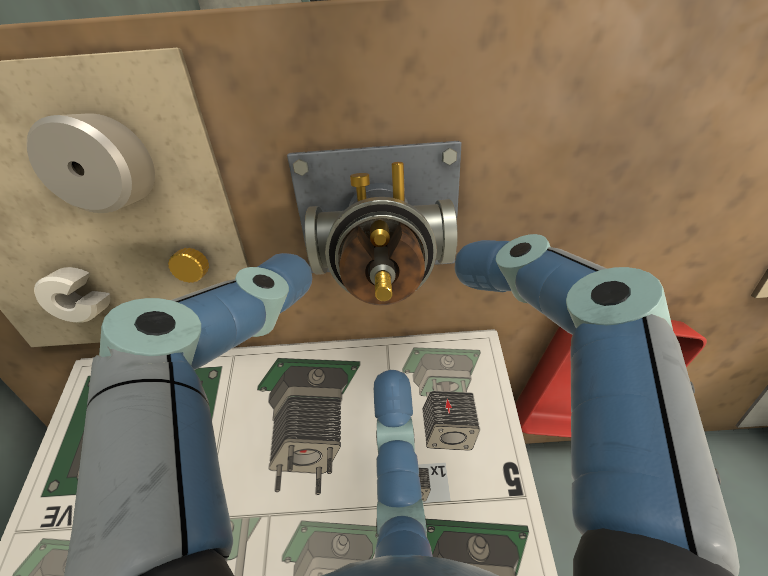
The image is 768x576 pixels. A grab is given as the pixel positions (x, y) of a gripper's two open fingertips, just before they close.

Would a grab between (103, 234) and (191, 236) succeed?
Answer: No

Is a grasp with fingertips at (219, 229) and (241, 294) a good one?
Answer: No

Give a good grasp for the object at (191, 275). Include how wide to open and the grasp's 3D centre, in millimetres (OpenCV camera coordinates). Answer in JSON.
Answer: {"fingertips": [[166, 240], [216, 282]], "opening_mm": 49, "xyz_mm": [-158, -22, 262]}

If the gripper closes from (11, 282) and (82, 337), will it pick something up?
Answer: No

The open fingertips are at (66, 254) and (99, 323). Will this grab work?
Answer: Yes

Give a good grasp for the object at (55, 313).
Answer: [[40, 261], [112, 320]]

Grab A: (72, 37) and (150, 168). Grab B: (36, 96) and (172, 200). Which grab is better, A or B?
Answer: B

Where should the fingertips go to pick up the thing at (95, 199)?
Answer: [[64, 94], [139, 217]]

